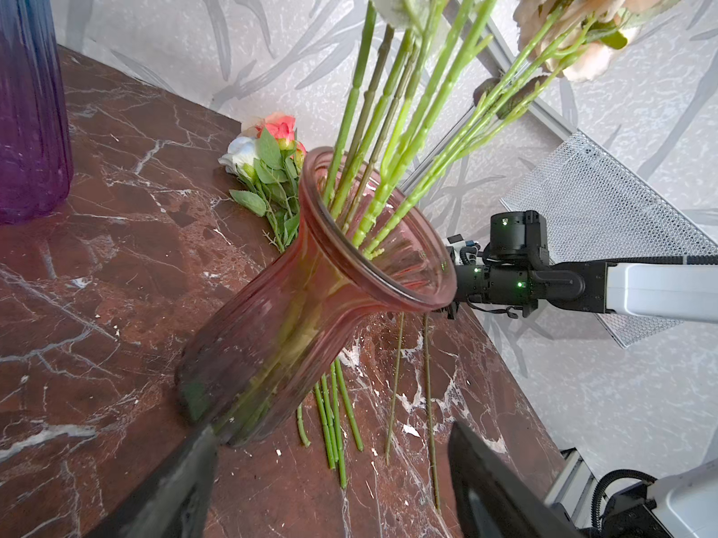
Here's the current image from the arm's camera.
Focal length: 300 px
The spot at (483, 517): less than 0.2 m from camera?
yes

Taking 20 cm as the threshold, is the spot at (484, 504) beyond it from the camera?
no

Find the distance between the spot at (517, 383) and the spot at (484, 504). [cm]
My estimate is 70.8 cm.

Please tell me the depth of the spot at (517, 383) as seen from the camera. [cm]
Maybe 68.8 cm.

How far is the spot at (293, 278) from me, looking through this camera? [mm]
Close to 165 mm.

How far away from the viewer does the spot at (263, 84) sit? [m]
I'd estimate 0.569 m.

